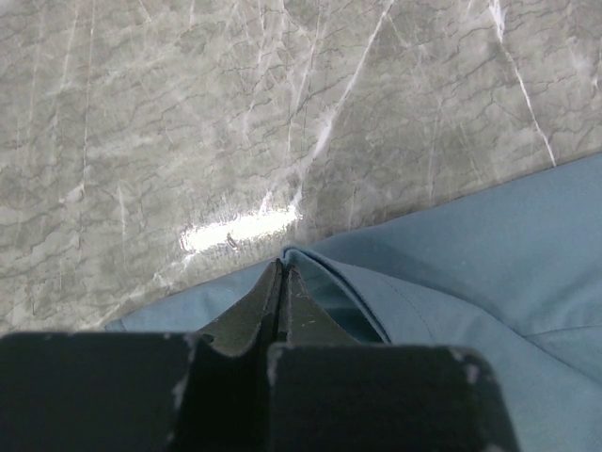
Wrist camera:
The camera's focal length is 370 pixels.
the surface at [483, 293] → the blue-grey cloth at [469, 265] length (meters):
0.016
d(the surface at [271, 72], the surface at [492, 263]) (meters):
0.151
depth reading for the blue-grey cloth at [469, 265] (meters):
0.186
measured distance the surface at [186, 291] to the surface at [552, 40] (meters):
0.230
camera-to-surface at [271, 72] distance (meters):
0.194
the surface at [483, 293] distance to camera (meters):
0.186
the surface at [569, 254] observed depth (meters):
0.182
